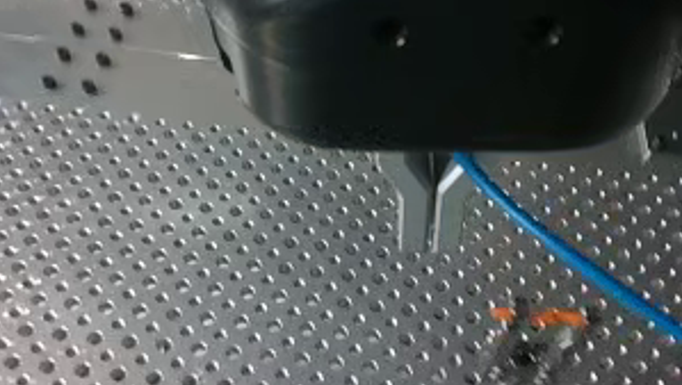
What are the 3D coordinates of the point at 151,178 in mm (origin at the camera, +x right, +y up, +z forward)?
(-129, 9, 483)

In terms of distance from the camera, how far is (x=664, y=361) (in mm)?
411

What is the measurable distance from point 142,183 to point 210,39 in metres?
0.149

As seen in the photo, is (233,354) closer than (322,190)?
Yes

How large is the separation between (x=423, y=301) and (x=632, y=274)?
14.1 centimetres

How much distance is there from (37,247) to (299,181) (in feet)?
0.559

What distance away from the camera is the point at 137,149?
19.53 inches

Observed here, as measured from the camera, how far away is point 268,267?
0.442 meters

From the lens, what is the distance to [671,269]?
449 mm

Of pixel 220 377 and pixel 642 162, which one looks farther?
pixel 642 162

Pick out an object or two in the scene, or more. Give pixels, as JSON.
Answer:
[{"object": "orange-tabbed fork clip", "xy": [537, 320]}]

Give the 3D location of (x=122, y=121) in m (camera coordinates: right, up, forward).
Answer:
(-0.157, 0.051, 0.510)

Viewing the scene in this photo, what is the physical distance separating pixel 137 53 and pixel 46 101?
77 millimetres

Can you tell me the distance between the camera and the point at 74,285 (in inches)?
16.91

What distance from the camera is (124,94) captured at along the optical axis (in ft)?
1.728

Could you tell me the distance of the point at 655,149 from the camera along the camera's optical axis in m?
0.506

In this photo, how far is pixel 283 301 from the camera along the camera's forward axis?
16.84 inches

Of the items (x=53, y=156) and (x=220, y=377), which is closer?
(x=220, y=377)
